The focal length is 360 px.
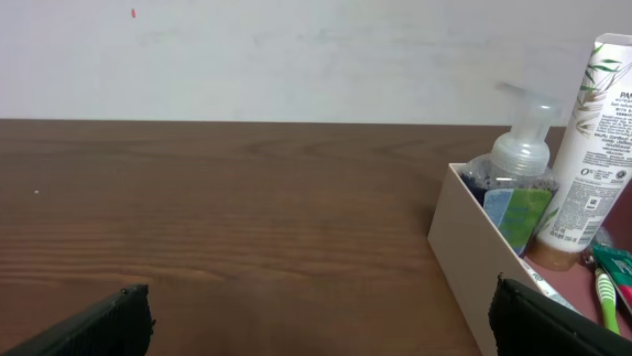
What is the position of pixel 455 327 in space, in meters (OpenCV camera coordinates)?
(0.111, 0.120, 0.286)

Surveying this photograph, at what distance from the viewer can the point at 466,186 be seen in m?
0.294

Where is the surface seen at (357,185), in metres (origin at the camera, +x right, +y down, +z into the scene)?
(0.053, 0.010, 0.459)

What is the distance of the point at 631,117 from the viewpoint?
270mm

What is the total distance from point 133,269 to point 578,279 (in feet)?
1.351

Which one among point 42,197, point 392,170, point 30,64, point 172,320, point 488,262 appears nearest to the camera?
point 488,262

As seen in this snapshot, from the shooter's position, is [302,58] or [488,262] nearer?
[488,262]

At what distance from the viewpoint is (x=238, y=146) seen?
1.743ft

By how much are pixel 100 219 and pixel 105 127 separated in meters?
0.251

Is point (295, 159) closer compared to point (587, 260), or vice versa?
point (587, 260)

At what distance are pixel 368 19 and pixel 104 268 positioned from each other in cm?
47.5

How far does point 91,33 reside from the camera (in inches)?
20.35

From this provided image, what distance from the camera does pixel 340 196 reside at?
17.14 inches

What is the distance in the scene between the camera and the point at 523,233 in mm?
315

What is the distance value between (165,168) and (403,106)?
397mm

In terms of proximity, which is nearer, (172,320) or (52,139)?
(172,320)

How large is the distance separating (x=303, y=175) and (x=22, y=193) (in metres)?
0.326

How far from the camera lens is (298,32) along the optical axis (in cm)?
54.1

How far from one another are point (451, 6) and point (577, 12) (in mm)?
210

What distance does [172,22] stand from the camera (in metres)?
0.519

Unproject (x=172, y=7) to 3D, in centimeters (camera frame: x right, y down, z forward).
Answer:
(-20.7, -24.6, 50.8)

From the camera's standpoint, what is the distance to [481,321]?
0.288 feet

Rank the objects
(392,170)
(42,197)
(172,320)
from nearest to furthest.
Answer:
(172,320)
(42,197)
(392,170)
